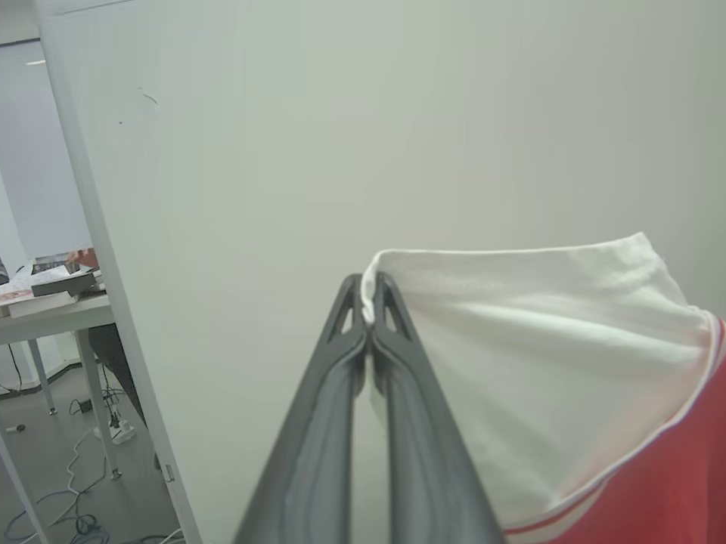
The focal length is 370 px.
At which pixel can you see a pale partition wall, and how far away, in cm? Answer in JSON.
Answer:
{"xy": [400, 114], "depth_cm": 55.4}

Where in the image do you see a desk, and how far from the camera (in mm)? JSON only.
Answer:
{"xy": [22, 325], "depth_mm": 623}

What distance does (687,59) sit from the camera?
57.7 cm

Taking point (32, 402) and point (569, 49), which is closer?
point (569, 49)

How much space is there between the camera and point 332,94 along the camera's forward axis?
53.3 cm

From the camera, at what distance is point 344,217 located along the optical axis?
575 millimetres

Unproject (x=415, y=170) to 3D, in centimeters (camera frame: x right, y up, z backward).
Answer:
(8.2, 16.1, -57.5)

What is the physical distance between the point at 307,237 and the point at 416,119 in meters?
0.247

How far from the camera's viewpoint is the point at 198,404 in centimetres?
61.8

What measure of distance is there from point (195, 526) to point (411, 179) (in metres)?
0.730

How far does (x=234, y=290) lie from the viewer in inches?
22.93

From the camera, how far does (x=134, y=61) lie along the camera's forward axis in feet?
1.577

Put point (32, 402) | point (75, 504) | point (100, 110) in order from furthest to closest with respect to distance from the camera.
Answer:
1. point (32, 402)
2. point (75, 504)
3. point (100, 110)

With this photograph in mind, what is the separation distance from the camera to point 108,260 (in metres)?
0.533

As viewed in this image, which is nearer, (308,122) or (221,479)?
(308,122)

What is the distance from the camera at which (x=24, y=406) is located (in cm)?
220.3

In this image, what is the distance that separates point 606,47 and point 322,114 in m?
0.456

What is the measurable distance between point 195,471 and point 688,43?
3.613 feet

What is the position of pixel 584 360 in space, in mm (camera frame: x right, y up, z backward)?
(94, -37, -158)
